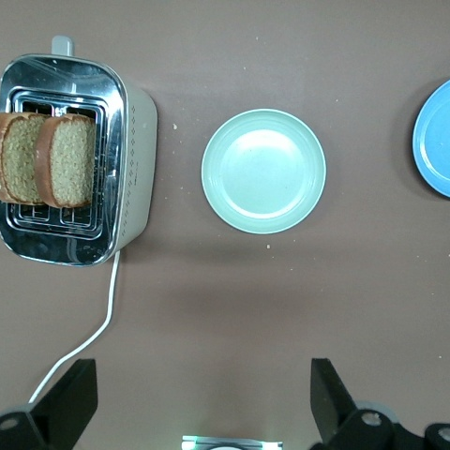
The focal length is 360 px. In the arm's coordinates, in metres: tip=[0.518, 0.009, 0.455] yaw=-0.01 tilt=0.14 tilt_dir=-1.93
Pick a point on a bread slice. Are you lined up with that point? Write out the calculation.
Bread slice: pixel (66, 145)
Where the gripper would land: (234, 207)
Error right in the image: about -0.179 m
Error up in the image: about 0.103 m
Image right, in the arm's axes = (cos(yaw), sin(yaw)) = (cos(-0.01), sin(-0.01)) = (1.000, -0.010)
Image up, in the arm's axes = (-sin(yaw), cos(yaw)) = (0.010, 1.000)
Move = error right * image right + error up * image up = -0.179 * (1.000, -0.010) + 0.103 * (0.010, 1.000) = (-0.178, 0.105) m
New position = tip + move = (0.518, 0.009) + (-0.178, 0.105) = (0.340, 0.114) m
Length of the move = sqrt((-0.178)^2 + 0.105^2) = 0.207 m
Lined up (within 0.02 m)? 0.207 >= 0.02, so no
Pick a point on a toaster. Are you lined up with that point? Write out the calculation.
Toaster: pixel (57, 83)
Where the gripper would land: (234, 207)
Error right in the image: about -0.195 m
Error up in the image: about 0.172 m
Image right, in the arm's axes = (cos(yaw), sin(yaw)) = (cos(-0.01), sin(-0.01)) = (1.000, -0.010)
Image up, in the arm's axes = (-sin(yaw), cos(yaw)) = (0.010, 1.000)
Move = error right * image right + error up * image up = -0.195 * (1.000, -0.010) + 0.172 * (0.010, 1.000) = (-0.193, 0.174) m
New position = tip + move = (0.518, 0.009) + (-0.193, 0.174) = (0.325, 0.183) m
Length of the move = sqrt((-0.193)^2 + 0.174^2) = 0.260 m
Lined up (within 0.02 m)? 0.260 >= 0.02, so no
